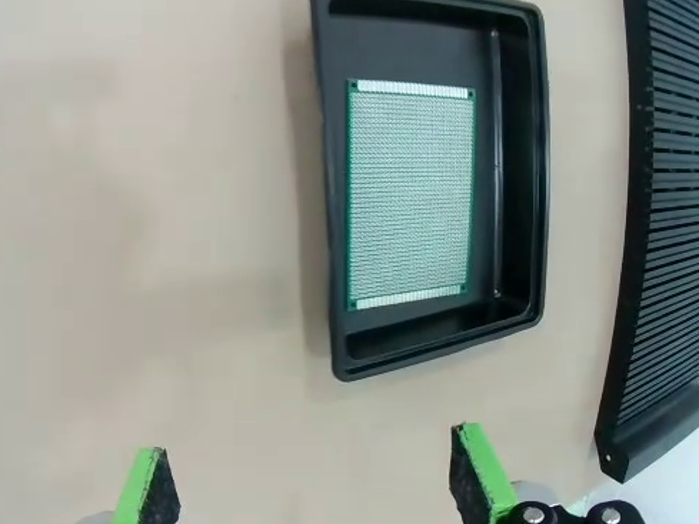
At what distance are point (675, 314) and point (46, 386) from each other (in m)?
0.480

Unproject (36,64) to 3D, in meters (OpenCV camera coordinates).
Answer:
(-0.129, -0.085, 0.177)

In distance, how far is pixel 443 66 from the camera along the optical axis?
0.265 meters

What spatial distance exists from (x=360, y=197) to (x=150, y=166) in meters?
0.103

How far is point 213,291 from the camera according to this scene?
234 millimetres

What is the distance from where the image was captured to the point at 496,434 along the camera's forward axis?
34.9 cm

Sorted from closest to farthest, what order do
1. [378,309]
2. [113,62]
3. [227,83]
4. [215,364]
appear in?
[113,62]
[227,83]
[215,364]
[378,309]

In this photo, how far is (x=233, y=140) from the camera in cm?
22.5

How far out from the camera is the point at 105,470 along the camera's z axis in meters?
0.225

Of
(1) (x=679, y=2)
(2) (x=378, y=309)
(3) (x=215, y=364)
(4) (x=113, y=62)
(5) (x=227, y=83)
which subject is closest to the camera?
(4) (x=113, y=62)

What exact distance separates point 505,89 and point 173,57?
182 millimetres

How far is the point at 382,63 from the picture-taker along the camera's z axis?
0.816 ft

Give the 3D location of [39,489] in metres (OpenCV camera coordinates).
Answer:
(-0.156, 0.113, 0.209)

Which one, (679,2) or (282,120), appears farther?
(679,2)

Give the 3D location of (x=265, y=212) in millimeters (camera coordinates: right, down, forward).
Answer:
(-39, -24, 238)

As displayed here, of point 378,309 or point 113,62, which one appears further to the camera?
point 378,309

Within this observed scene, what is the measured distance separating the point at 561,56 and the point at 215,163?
0.773ft

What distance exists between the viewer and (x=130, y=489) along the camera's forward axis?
0.107 metres

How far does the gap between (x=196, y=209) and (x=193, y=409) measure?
99mm

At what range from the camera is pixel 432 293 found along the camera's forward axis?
0.291 metres

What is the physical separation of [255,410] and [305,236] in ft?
0.307

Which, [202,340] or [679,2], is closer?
[202,340]

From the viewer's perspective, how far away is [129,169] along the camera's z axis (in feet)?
0.675
